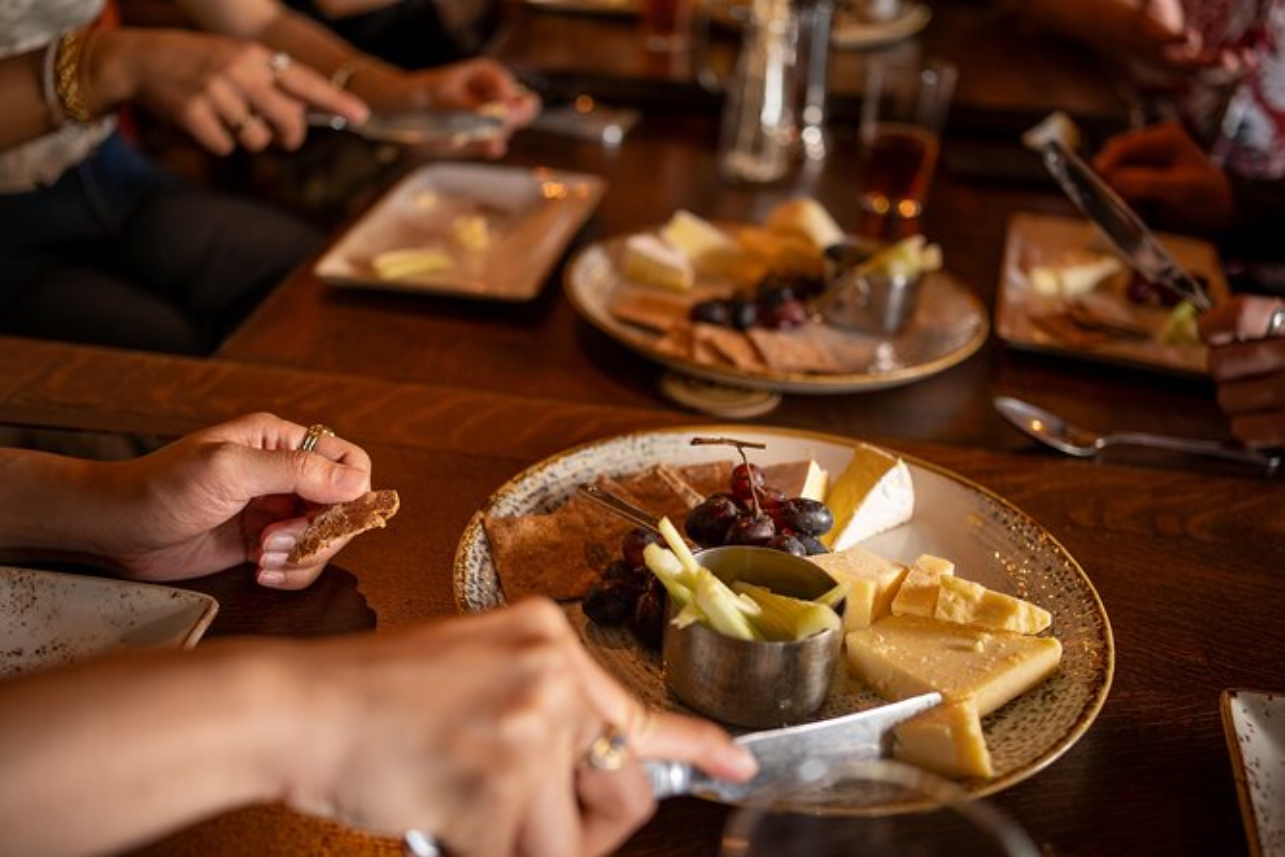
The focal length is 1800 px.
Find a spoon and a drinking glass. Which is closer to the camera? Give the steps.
Spoon: at (1101, 442), depth ≈ 92.0 cm
Drinking glass: at (901, 141), depth ≈ 128.9 cm
Depths: 92.0 < 128.9
Closer: spoon
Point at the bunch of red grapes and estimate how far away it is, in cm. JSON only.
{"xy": [705, 531], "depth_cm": 75.7}
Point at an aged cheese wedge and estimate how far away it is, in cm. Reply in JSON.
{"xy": [949, 660], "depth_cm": 71.4}
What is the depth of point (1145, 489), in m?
0.89
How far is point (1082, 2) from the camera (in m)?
1.54
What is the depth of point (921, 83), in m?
1.32
